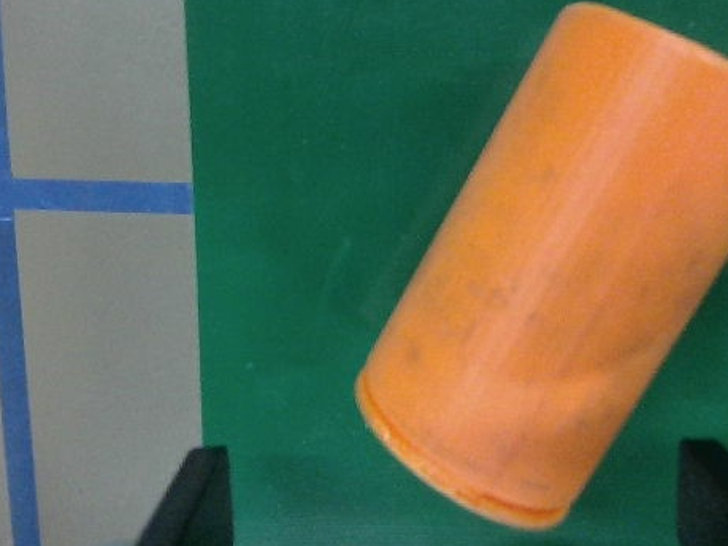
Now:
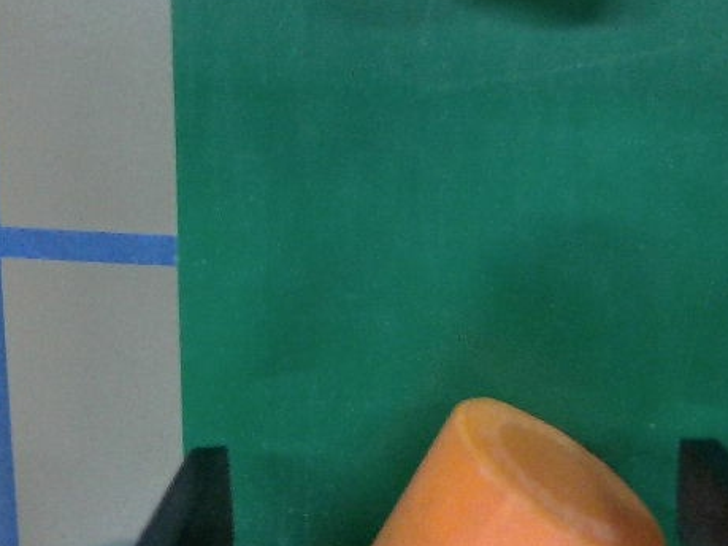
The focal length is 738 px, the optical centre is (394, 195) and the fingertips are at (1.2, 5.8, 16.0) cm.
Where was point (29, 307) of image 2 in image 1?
[44, 260]
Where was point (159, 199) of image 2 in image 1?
[173, 146]
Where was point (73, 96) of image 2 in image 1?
[85, 44]
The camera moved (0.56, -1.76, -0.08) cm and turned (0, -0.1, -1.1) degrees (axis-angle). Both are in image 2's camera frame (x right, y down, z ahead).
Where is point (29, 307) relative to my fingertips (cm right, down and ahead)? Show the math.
Same point in image 1: (44, 260)
Lens distortion: small
Without the rotation = (44, 260) rotated by (0, 0.1, 1.1) degrees = (44, 253)
Disparity in y = 253 − 307 = -54 px
Pixels from centre = 253 − 195 = 58 px
Depth = (focal length × move down − pixels from centre × move ahead) ÷ disparity = (738 × (-1.76) − 58 × (-0.08)) ÷ (-54) = (-1298.88 − (-4.64)) ÷ (-54) = -1294.24 ÷ (-54) = 24.0 cm
Right of the camera = (x − centre x) × depth ÷ focal length = (29 − 394) × 24.0 ÷ 738 = -11.9 cm
Down from the camera = (y − centre y) × depth ÷ focal length = (307 − 195) × 24.0 ÷ 738 = 3.6 cm
Offset = (right, down, depth) − fingertips = (-11.9, 3.6, 24.0) − (1.2, 5.8, 16.0) = (-13.1, -2.2, 8.0) cm
If I closed now, would that point be between the fingertips? no
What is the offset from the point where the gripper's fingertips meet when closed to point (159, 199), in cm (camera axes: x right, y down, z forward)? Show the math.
Same point in image 1: (173, 146)
Lens distortion: small
Without the rotation = (173, 146) rotated by (0, 0.1, 1.1) degrees = (175, 142)
Disparity in y = 142 − 199 = -57 px
Pixels from centre = 142 − 195 = -53 px
Depth = (focal length × move down − pixels from centre × move ahead) ÷ disparity = (738 × (-1.76) − (-53) × (-0.08)) ÷ (-57) = (-1298.88 − 4.24) ÷ (-57) = -1303.12 ÷ (-57) = 22.9 cm
Right of the camera = (x − centre x) × depth ÷ focal length = (159 − 394) × 22.9 ÷ 738 = -7.3 cm
Down from the camera = (y − centre y) × depth ÷ focal length = (199 − 195) × 22.9 ÷ 738 = 0.1 cm
Offset = (right, down, depth) − fingertips = (-7.3, 0.1, 22.9) − (1.2, 5.8, 16.0) = (-8.5, -5.7, 6.9) cm
If I closed now, would that point be between the fingertips? no
